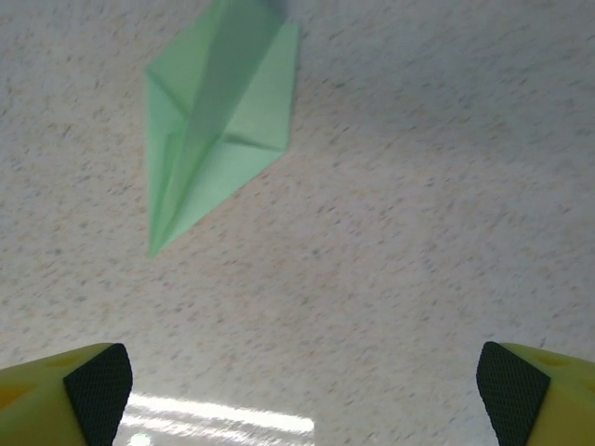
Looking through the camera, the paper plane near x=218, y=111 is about 273 millimetres away.
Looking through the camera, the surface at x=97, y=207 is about 267 millimetres away.
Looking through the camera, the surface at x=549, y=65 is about 288 millimetres away.
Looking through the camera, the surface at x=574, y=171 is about 287 millimetres away.
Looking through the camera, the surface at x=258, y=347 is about 271 millimetres away.
